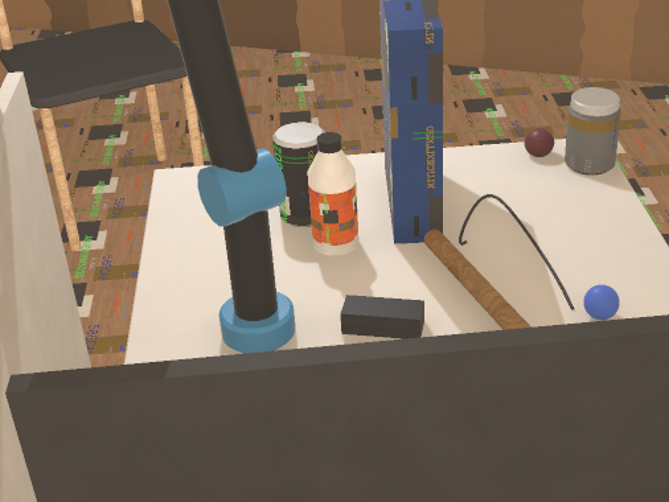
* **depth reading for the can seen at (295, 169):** 132.3 cm
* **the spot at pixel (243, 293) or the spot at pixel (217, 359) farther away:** The spot at pixel (243, 293)
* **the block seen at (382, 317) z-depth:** 115.6 cm
